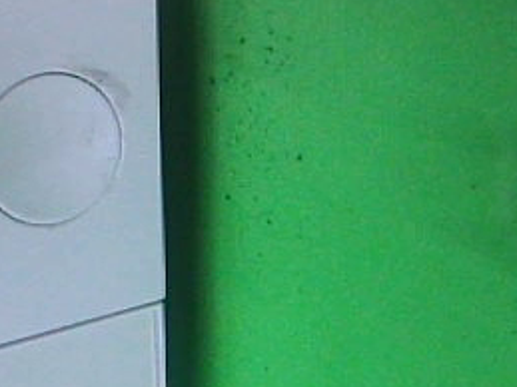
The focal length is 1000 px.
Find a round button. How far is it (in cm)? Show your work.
Pixel: (48, 146)
Endpoints: (49, 74), (49, 224)
Span in pixels = 224 - 74 = 150 px
Physical span ≈ 3.3 cm
Depth = focal length * physical span / span in pixels = 1000 * 3.3 / 150 = 22.0 cm
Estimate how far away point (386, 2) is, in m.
0.174
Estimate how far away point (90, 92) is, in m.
0.218
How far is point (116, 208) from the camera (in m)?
0.234
